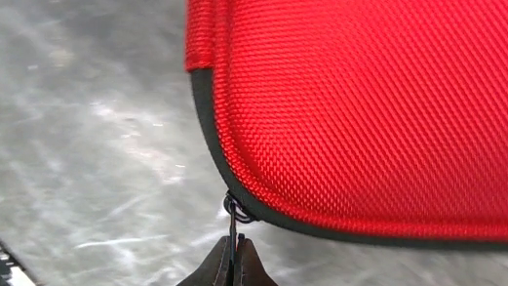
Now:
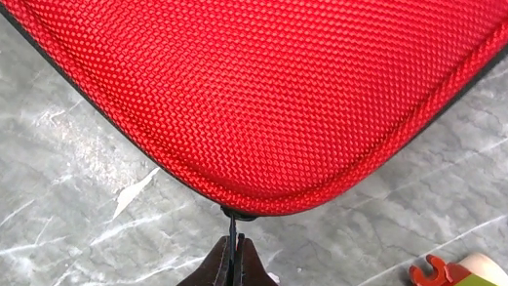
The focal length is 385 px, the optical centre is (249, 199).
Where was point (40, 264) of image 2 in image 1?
[141, 257]
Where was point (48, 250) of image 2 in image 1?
[150, 245]
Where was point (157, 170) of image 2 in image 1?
hidden
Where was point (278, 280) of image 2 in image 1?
out of view
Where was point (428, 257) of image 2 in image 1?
out of view
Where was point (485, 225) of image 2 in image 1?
out of view
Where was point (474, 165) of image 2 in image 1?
out of view
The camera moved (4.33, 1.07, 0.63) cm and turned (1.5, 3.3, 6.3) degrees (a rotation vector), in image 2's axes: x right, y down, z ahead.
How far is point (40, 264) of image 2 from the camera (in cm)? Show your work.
In image 1: (141, 257)
Lens distortion: small
Without the rotation = (141, 257) rotated by (-1.5, -3.3, -6.3) degrees = (124, 281)
Shift in x = 124 − 40 = 84 px
Pixels from centre = 124 − 249 = -125 px
Depth = (focal length × move right − pixels from centre × move ahead) / shift = (385 × 4.33 − (-125) × 0.63) / 84 = (1667.05 − (-78.75)) / 84 = 1745.8 / 84 = 20.8 cm
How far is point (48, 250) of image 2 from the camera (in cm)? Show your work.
In image 1: (150, 245)
Lens distortion: small
Without the rotation = (150, 245) rotated by (-1.5, -3.3, -6.3) degrees = (132, 268)
Shift in x = 132 − 48 = 84 px
Pixels from centre = 132 − 249 = -117 px
Depth = (focal length × move right − pixels from centre × move ahead) / shift = (385 × 4.33 − (-117) × 0.63) / 84 = (1667.05 − (-73.71)) / 84 = 1740.76 / 84 = 20.7 cm
